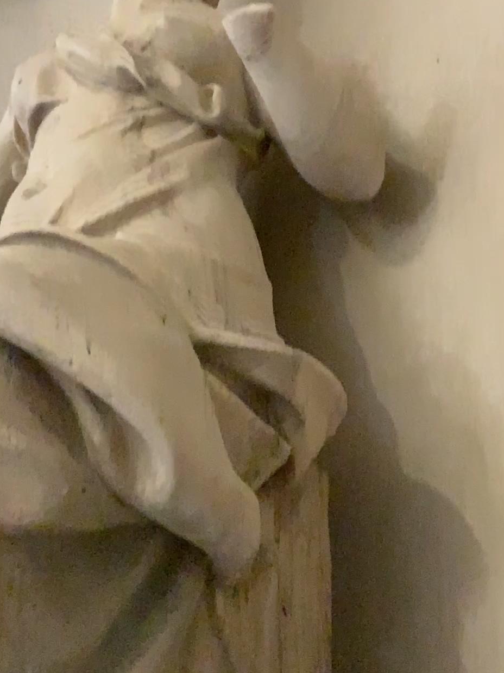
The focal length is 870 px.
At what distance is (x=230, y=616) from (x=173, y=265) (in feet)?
1.95

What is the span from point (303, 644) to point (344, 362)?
75 centimetres

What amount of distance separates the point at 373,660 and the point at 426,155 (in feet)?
3.80

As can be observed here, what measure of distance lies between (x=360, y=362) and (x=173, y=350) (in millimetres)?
845

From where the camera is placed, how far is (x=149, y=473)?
113 centimetres

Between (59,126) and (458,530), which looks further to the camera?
(59,126)

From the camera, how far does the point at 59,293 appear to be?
1227 mm

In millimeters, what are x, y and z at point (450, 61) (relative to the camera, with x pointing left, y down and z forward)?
(-486, -673, 2113)

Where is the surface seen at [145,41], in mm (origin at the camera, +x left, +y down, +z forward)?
(252, -694, 2018)

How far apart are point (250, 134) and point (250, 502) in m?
1.11

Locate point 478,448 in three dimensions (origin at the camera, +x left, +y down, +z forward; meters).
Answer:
(-0.45, 0.22, 1.74)

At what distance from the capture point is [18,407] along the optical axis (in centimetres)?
112

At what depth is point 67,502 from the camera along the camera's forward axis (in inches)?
43.8

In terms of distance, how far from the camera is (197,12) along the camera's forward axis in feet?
6.93

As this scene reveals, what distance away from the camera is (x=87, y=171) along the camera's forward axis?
1.81 metres

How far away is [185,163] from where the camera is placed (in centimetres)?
186

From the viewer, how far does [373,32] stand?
2.42 metres

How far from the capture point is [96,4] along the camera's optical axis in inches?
136

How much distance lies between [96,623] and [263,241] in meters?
1.47
